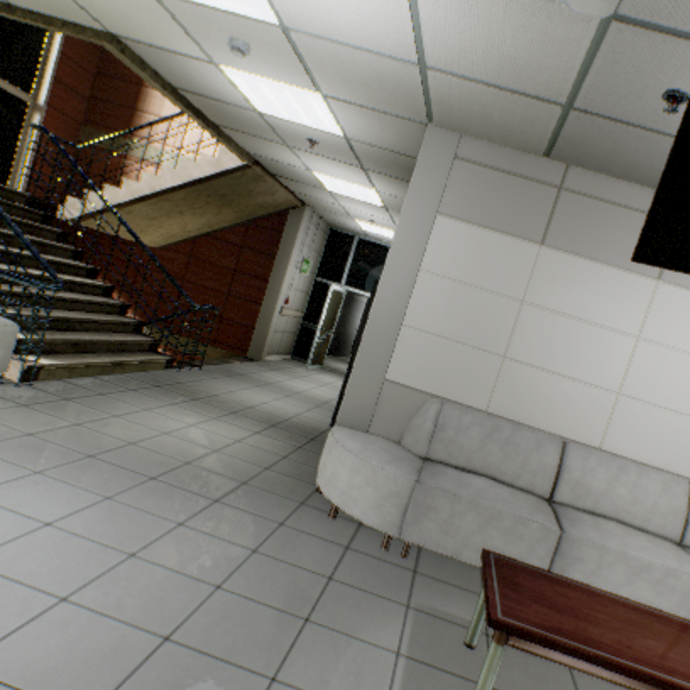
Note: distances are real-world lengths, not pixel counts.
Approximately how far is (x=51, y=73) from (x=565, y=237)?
1068 cm

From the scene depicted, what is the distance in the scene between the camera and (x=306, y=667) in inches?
96.3

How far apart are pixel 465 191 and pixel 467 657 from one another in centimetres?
350

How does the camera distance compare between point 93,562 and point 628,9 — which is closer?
point 628,9

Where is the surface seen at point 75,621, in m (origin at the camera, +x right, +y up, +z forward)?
(-1.12, -1.17, 2.41)

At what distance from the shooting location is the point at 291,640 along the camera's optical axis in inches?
103

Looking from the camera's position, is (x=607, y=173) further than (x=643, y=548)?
Yes

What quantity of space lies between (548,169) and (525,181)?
0.71ft

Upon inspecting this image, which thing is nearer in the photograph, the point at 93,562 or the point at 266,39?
the point at 93,562

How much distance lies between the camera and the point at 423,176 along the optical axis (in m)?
4.62

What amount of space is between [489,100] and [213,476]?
3513mm

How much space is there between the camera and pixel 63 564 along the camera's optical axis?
280cm

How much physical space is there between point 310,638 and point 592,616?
140cm

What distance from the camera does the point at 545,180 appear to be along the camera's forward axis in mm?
4427

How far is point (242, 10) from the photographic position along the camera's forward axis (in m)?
3.85

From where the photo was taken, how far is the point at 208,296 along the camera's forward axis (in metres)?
11.6

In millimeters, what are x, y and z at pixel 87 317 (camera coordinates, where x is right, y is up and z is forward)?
(-3074, 324, 7055)

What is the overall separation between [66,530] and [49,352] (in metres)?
3.57

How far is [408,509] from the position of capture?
3.81 meters

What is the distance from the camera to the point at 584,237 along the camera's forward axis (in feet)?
14.3

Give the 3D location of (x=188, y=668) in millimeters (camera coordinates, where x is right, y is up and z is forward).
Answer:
(-627, -1335, 2273)

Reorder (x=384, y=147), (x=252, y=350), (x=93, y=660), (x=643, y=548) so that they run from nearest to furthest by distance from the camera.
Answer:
(x=93, y=660)
(x=643, y=548)
(x=384, y=147)
(x=252, y=350)

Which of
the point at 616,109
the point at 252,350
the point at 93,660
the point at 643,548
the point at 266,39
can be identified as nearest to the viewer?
the point at 93,660
